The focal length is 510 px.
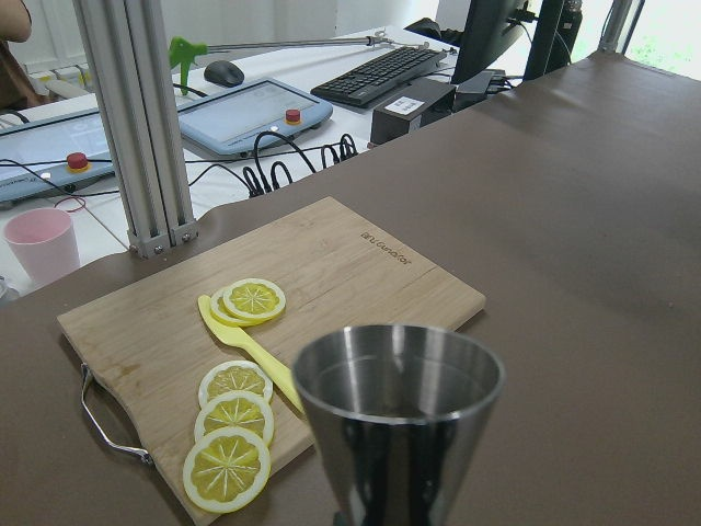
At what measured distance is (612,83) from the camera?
3.557 ft

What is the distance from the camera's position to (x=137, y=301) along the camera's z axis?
0.472 meters

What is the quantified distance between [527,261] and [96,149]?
0.719 metres

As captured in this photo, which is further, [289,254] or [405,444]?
[289,254]

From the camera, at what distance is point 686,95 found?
1.063 m

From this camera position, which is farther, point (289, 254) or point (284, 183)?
point (284, 183)

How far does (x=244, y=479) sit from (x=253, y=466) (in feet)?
0.034

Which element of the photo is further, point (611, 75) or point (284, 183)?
point (611, 75)

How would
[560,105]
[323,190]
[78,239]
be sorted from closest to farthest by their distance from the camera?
1. [323,190]
2. [78,239]
3. [560,105]

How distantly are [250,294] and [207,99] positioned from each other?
2.321ft

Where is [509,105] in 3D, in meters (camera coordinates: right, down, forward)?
(0.295, -0.298, 0.947)

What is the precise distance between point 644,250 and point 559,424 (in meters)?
0.313

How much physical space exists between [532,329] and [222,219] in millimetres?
361

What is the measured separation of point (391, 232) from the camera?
2.011 ft

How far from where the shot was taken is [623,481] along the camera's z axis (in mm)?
388

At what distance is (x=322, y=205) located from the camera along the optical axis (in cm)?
61.8

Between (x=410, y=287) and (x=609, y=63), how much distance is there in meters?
1.010

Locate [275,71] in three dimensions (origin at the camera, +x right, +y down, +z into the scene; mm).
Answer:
(-190, -487, 1277)

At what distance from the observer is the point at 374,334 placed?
0.618 ft

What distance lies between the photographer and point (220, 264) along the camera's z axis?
521 millimetres

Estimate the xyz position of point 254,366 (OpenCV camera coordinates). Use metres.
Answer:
(-0.079, 0.083, 0.420)

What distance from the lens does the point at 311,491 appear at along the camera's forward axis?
366 millimetres

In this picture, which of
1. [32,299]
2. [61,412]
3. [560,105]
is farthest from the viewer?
[560,105]
